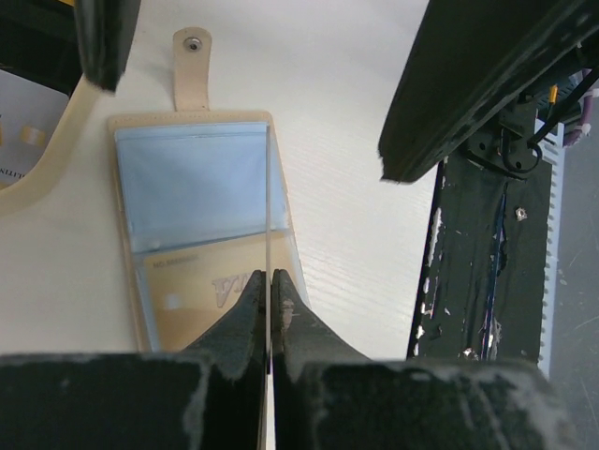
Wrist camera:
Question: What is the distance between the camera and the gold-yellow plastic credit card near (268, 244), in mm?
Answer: 246

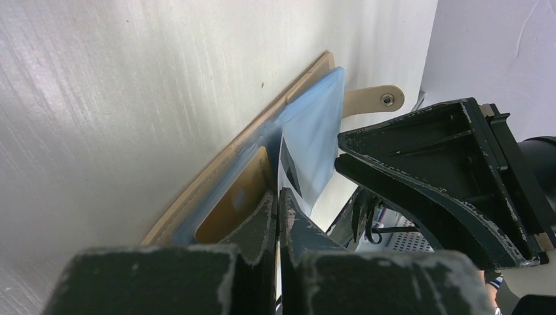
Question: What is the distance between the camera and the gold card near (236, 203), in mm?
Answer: 127

